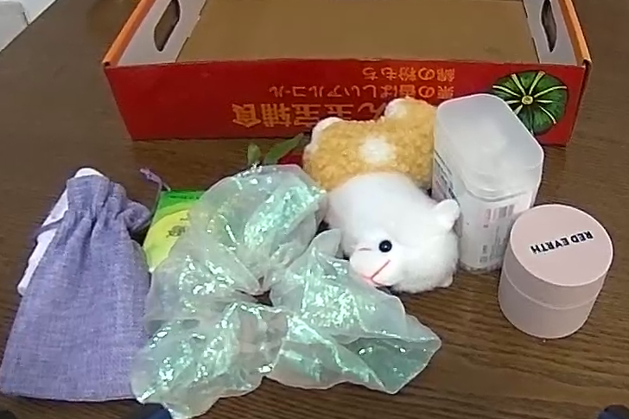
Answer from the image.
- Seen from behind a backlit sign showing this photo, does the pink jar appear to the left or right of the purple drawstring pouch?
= left
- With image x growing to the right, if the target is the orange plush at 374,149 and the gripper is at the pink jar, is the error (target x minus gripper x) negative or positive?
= negative
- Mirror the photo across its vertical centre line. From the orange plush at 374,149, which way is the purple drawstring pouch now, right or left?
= right
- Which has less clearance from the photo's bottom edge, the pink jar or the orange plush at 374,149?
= the pink jar
